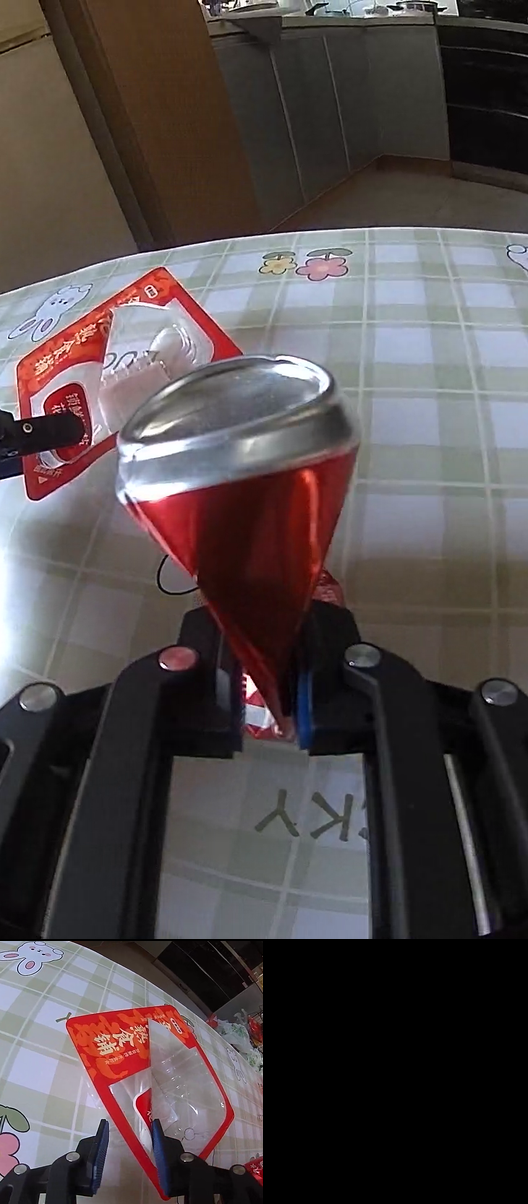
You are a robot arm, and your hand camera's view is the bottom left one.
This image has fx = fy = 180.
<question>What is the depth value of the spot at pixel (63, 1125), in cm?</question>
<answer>The spot at pixel (63, 1125) sits 11.9 centimeters from the camera.</answer>
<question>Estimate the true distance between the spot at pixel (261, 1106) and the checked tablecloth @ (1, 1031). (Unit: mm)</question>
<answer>The actual distance between the spot at pixel (261, 1106) and the checked tablecloth @ (1, 1031) is close to 597 millimeters.</answer>
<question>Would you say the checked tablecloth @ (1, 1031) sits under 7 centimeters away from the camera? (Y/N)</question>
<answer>N</answer>
